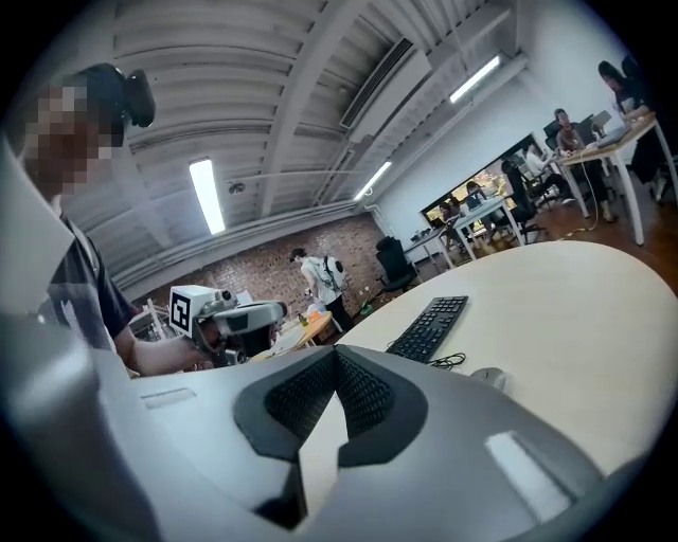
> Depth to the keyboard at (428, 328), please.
0.375 m
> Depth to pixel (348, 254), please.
4.049 m
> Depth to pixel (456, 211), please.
2.879 m
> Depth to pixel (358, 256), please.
4.206 m
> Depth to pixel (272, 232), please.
3.182 m
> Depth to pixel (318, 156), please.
2.465 m
